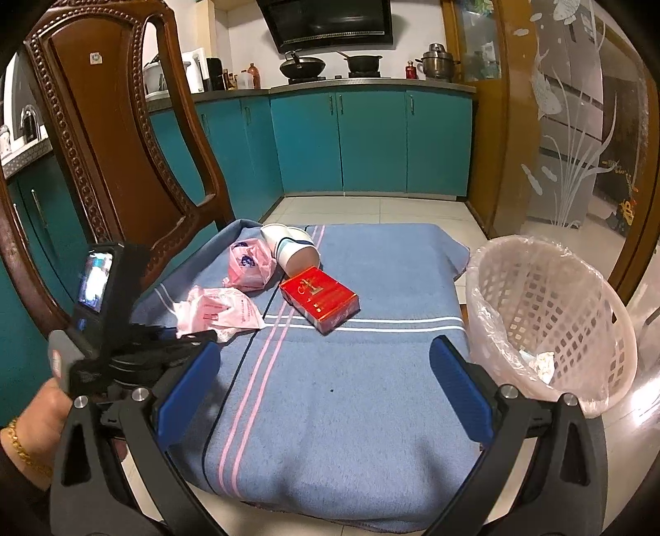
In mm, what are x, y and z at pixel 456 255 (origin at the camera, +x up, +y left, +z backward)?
(25, -250, -445)

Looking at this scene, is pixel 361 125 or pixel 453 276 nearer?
pixel 453 276

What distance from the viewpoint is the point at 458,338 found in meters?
0.242

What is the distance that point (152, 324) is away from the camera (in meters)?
0.288

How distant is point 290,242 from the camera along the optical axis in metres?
0.339

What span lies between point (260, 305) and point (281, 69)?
1.727m

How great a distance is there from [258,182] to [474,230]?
125.3 cm

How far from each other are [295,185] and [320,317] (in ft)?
5.097

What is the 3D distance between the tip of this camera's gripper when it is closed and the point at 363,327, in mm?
156

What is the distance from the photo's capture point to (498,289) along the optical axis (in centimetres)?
33.5

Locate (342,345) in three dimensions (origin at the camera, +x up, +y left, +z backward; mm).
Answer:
(-82, -18, -260)

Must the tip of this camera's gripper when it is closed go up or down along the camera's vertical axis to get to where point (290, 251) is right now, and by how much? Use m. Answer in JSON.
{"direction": "up", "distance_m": 0.058}

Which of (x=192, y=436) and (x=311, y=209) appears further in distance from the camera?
(x=311, y=209)

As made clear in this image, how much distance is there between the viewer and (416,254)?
371 mm

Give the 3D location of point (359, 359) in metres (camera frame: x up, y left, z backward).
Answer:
(-0.093, -0.033, -0.244)

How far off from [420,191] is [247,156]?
1086 mm

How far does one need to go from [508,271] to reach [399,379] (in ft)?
0.823

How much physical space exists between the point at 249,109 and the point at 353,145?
2.178 ft

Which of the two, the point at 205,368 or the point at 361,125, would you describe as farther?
the point at 361,125

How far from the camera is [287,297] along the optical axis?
0.317 meters

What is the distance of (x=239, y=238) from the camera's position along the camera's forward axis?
18.79 inches

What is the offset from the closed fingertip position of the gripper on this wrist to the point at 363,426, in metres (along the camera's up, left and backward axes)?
(-0.099, -0.031, -0.057)

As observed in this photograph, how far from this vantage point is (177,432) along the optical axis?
0.203 ft

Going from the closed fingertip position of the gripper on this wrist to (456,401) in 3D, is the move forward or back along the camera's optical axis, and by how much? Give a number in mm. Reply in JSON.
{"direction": "back", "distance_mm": 50}

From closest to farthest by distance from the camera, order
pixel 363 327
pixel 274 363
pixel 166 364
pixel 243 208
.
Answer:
pixel 166 364 → pixel 274 363 → pixel 363 327 → pixel 243 208

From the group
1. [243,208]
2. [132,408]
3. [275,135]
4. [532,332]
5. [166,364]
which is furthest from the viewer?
[275,135]

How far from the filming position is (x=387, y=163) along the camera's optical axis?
1467 mm
